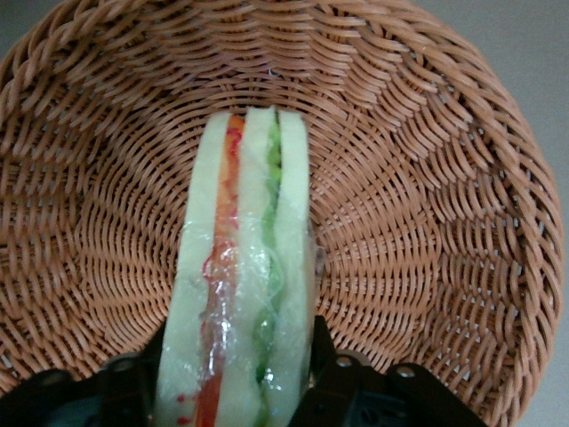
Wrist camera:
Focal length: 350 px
Seen from the camera, point (541, 38) lies at a depth of 0.176 metres.
In this image, the depth of point (193, 135) is roughly 0.190 metres.
The vector from point (193, 135) to point (541, 38) has a length of 0.188 metres.
